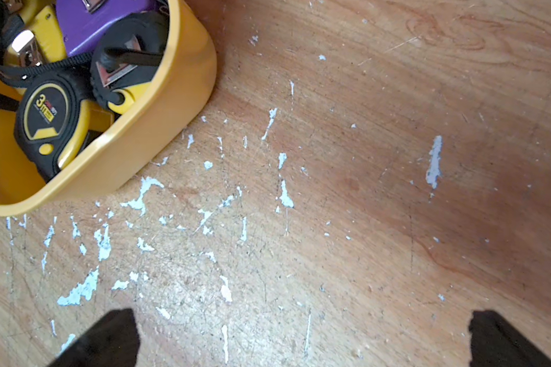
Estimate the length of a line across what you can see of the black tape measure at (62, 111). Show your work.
Actual size: about 5.8 cm
Edges: (20, 147), (90, 88)
Size in the image = sqrt((90 - 20)^2 + (147 - 88)^2) = 92 px
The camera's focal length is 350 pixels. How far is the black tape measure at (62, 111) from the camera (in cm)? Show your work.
Depth = focal length * actual size / size in the image = 350 * 5.8 / 92 = 22.1 cm
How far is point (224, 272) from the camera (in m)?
0.217
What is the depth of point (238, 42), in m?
0.244
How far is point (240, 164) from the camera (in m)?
0.227
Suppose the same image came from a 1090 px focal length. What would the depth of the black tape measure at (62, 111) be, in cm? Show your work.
Depth = focal length * actual size / size in the image = 1090 * 5.8 / 92 = 68.7 cm
